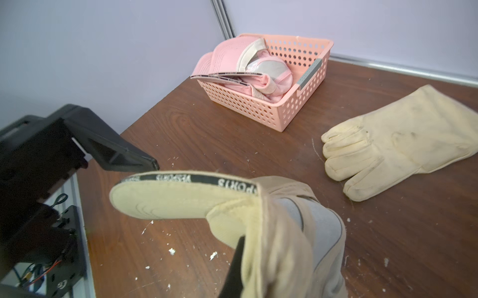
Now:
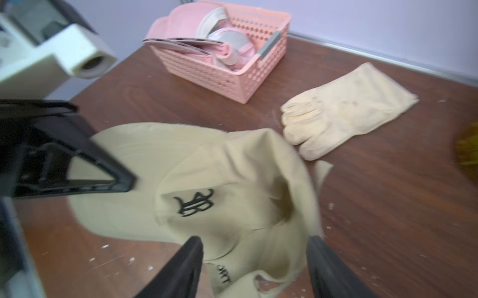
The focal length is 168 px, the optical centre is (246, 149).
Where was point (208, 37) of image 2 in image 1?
[247, 68]
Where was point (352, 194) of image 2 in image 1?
[415, 250]
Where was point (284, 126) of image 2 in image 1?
[325, 158]
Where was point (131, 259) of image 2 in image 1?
[168, 286]
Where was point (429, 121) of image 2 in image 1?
out of view
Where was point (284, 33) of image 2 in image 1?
[324, 59]
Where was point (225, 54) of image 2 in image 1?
[264, 85]
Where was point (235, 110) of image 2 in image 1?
[271, 138]
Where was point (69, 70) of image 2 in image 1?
moved
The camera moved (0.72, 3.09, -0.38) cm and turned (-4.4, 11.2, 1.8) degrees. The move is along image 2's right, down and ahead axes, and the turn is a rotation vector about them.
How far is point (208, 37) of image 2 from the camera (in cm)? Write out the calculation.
Match in image 1: (247, 68)
Lens distortion: small, but non-square pixels can throw off triangulation
Estimated depth ≈ 43.1 cm
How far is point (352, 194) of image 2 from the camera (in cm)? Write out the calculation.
Match in image 1: (415, 250)
Lens distortion: small, but non-square pixels can throw off triangulation
Estimated depth ≈ 26.6 cm
